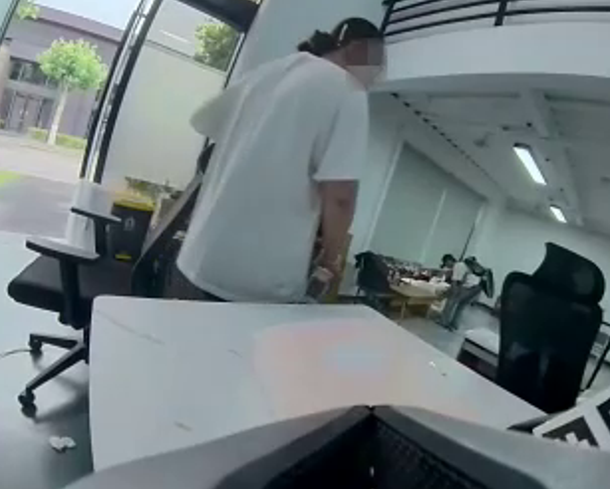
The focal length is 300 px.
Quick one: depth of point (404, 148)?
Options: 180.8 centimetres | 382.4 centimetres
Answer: 382.4 centimetres
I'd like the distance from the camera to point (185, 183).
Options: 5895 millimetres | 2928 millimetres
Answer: 2928 millimetres
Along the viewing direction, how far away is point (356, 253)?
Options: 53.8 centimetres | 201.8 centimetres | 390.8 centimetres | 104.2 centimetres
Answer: 390.8 centimetres
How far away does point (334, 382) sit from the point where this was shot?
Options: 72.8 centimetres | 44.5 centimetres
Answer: 44.5 centimetres
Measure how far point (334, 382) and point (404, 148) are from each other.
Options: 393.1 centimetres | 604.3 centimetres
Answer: 393.1 centimetres
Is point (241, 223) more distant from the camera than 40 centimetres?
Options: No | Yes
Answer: Yes
